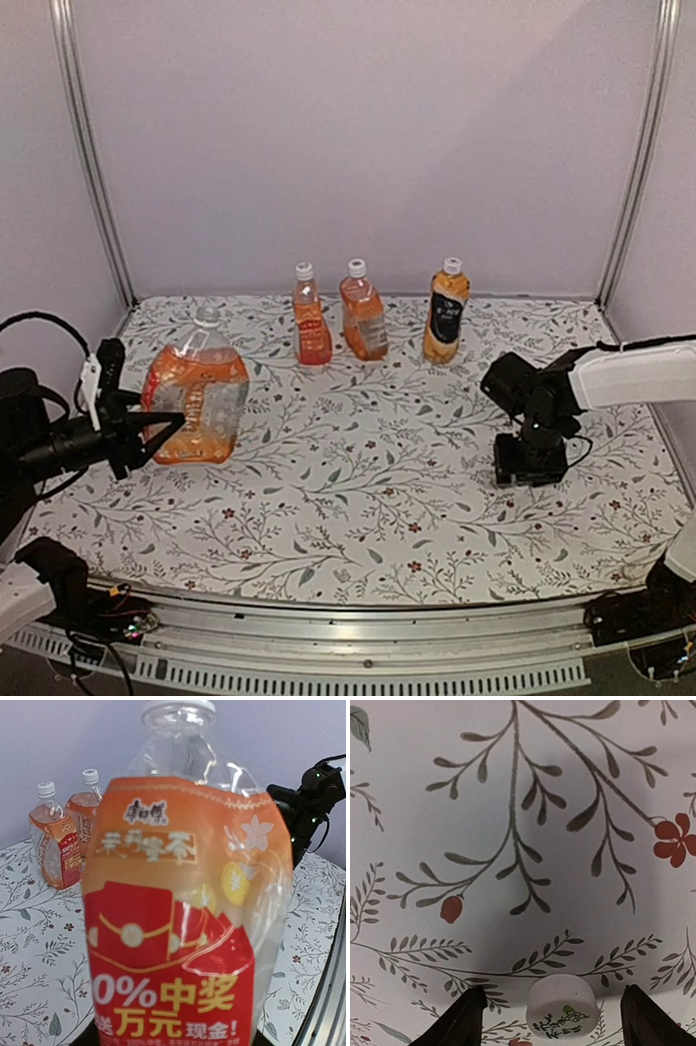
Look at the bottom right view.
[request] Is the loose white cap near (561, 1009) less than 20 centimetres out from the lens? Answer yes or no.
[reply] Yes
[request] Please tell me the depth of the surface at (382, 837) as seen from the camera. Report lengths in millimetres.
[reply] I'd say 78 millimetres.
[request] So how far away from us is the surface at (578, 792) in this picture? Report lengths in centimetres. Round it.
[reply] Depth: 7 centimetres.
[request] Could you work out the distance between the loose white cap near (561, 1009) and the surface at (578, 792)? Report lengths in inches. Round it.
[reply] The distance is about 3 inches.
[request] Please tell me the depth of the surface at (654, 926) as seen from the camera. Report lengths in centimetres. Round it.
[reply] Approximately 8 centimetres.
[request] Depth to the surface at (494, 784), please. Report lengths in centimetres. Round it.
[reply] Close to 7 centimetres.
